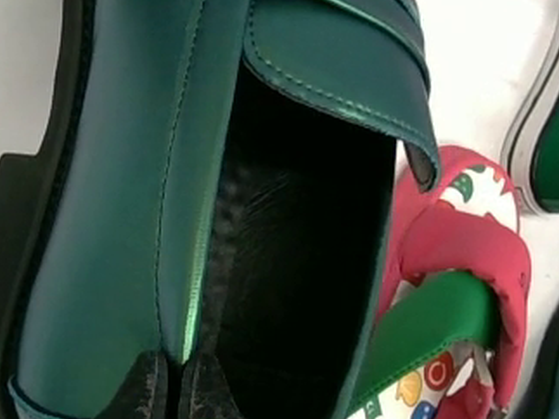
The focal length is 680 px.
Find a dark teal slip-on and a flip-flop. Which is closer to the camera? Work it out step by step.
Dark teal slip-on: pixel (199, 205), depth ≈ 13.9 cm
Flip-flop: pixel (457, 248), depth ≈ 35.1 cm
Comparison: 13.9 < 35.1
Answer: dark teal slip-on
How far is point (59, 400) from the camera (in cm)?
15.4
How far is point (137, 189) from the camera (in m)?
0.152
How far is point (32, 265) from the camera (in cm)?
17.1
